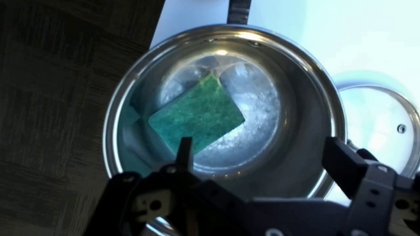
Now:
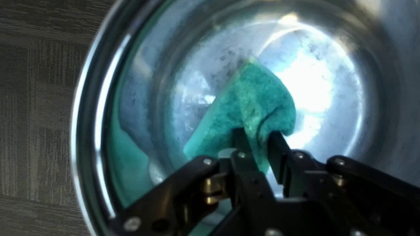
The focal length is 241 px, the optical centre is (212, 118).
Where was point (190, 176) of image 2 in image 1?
on the gripper
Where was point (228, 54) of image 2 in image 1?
[201, 72]
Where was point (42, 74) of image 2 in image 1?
[19, 34]
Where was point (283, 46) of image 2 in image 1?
[238, 73]
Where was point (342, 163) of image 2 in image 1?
on the gripper
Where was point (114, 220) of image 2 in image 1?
on the gripper
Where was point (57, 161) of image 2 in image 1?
[25, 122]
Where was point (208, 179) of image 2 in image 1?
on the gripper
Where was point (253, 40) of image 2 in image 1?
[219, 65]
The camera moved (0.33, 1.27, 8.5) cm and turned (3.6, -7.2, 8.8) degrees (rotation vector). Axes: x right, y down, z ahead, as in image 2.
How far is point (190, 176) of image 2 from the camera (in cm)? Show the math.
Same point in image 1: it moves with the camera, so can't triangulate
Depth ≈ 10.8 cm
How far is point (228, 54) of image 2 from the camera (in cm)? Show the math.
Same point in image 1: (201, 72)
Lens distortion: small
With the camera's turn undone = (201, 72) rotated by (-3.6, 7.2, -8.8) degrees = (225, 87)
Shift in y = 87 − 54 = 33 px
Pixels from centre = 87 − 118 = -31 px
Depth = (focal length × move down − pixels from centre × move ahead) ÷ shift = (241 × 1.27 − (-31) × 8.5) ÷ 33 = (306.07 − (-263.5)) ÷ 33 = 569.57 ÷ 33 = 17.3 cm
